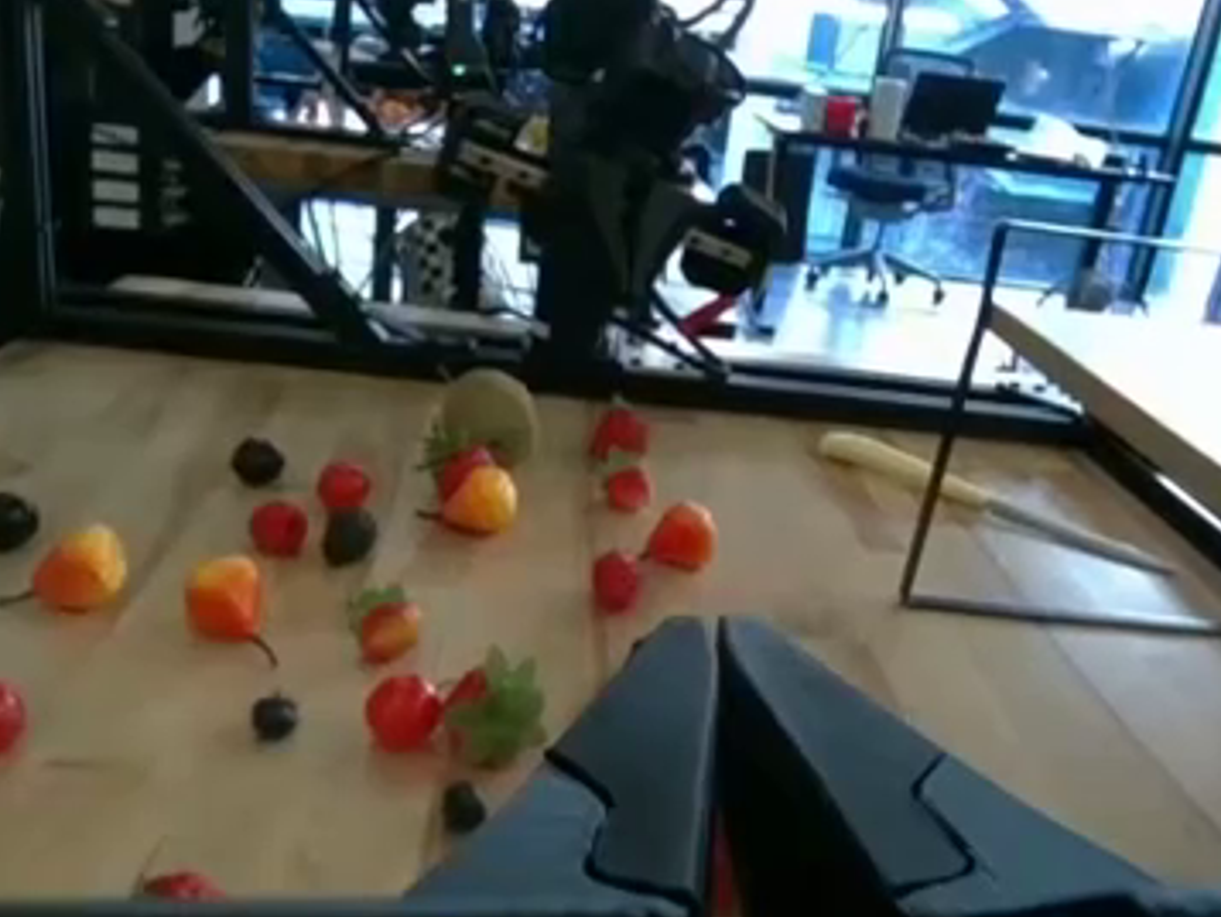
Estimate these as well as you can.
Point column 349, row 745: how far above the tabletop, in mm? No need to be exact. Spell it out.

zero millimetres

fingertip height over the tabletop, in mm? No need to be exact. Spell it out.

one hundred seventy-nine millimetres

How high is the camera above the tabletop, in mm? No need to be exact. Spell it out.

two hundred thirty-eight millimetres

